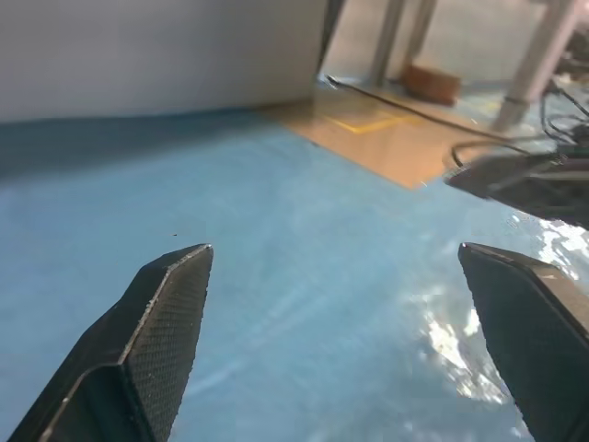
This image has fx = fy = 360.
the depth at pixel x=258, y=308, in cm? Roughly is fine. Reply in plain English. The distance from the camera to pixel x=258, y=308 is 24 cm.
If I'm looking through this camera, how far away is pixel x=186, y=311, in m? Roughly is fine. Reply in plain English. From where the picture was taken, pixel x=186, y=311 is about 0.09 m away.
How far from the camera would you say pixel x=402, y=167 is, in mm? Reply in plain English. Relative to the camera, pixel x=402, y=167 sits at a depth of 481 mm.
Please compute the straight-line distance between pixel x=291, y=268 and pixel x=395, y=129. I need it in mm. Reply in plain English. The distance separating pixel x=291, y=268 and pixel x=395, y=129 is roughly 443 mm.
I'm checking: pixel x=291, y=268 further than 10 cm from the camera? yes
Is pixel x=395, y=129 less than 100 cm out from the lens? yes
